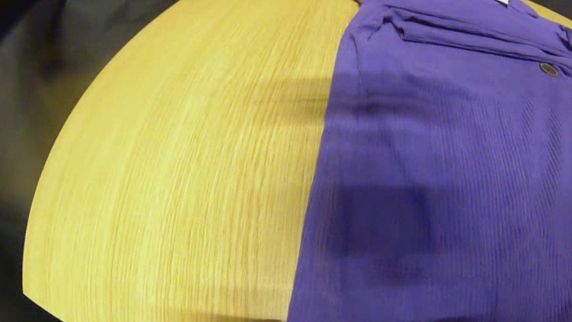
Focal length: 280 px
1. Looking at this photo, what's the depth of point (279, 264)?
142 mm
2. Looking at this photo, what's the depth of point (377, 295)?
118 mm
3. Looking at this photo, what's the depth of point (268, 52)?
238 mm
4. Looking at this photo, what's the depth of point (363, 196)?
149 mm
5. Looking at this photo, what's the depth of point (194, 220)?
170 mm
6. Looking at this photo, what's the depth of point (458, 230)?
123 mm
